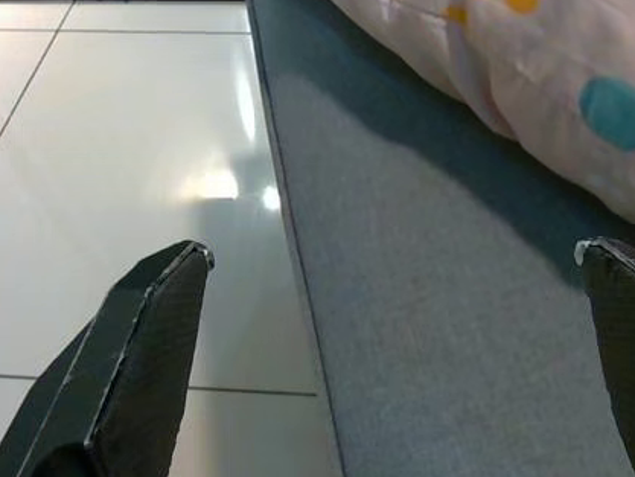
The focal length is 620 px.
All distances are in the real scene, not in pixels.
pixel <171, 413> to pixel <137, 142> straight line:
81.6 centimetres.
pixel <367, 460> depth:
24.9 centimetres.
viewer distance to pixel <195, 102>:
89.7 centimetres.
distance to pixel <151, 54> minus distance to pixel <171, 413>:
87.0 centimetres.
range to pixel <84, 52>:
97.7 centimetres.
pixel <137, 142> camera depth:
86.2 centimetres.
lens-to-pixel <433, 259> distance:
28.7 centimetres.
